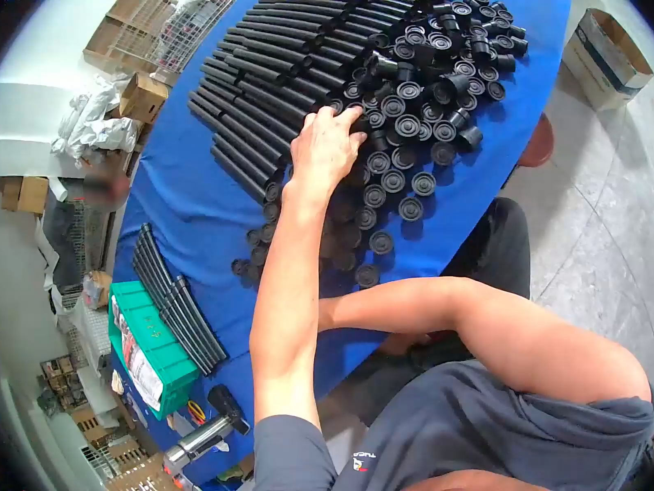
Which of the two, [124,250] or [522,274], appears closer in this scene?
[522,274]

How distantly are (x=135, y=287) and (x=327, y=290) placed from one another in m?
0.676

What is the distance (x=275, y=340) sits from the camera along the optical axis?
254mm

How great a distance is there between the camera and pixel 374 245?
36.7cm

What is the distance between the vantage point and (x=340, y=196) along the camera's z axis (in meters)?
0.382

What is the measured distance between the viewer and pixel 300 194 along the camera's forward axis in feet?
0.923

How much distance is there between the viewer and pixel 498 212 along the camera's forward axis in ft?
1.279

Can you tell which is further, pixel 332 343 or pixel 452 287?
pixel 332 343

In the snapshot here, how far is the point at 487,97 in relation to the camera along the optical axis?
0.286 m

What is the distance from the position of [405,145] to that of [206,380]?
0.740 m

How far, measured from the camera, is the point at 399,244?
1.237ft

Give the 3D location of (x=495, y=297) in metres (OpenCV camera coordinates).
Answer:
(0.195, 0.060, 0.238)

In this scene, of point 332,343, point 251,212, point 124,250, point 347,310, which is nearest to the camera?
point 347,310

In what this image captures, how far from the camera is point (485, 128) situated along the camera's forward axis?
0.987 ft

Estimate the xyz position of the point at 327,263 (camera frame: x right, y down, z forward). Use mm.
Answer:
(0, 29, 403)

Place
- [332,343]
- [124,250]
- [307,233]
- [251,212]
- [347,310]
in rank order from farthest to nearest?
1. [124,250]
2. [251,212]
3. [332,343]
4. [347,310]
5. [307,233]

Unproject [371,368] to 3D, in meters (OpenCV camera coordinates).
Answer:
(0.099, 0.280, 0.516)

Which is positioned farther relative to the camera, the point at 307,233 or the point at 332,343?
the point at 332,343

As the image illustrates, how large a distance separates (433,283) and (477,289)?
62 millimetres

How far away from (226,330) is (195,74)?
740 mm

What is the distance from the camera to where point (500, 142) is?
29.9 cm

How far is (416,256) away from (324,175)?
0.636 ft

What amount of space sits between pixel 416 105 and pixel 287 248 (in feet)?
0.945
